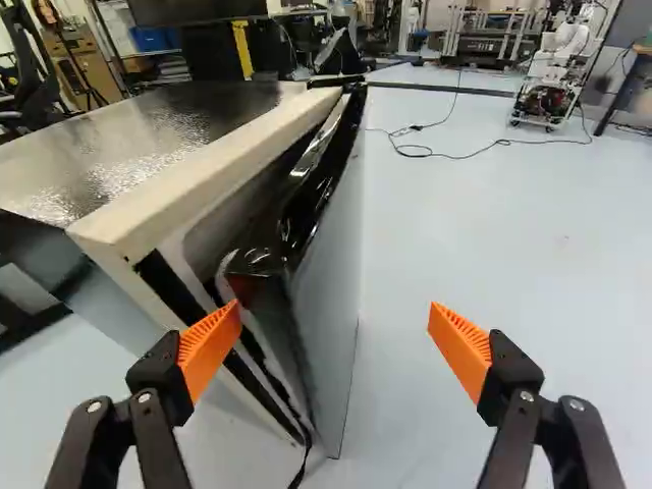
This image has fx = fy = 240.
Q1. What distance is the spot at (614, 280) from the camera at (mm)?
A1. 1085 mm

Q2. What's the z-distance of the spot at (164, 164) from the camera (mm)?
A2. 222 mm

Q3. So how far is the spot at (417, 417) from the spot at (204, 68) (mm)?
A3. 4229 mm

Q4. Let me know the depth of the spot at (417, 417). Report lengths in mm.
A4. 737 mm

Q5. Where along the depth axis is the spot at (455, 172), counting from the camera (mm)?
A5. 1831 mm

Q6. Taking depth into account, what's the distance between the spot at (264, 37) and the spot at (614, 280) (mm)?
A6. 4721 mm

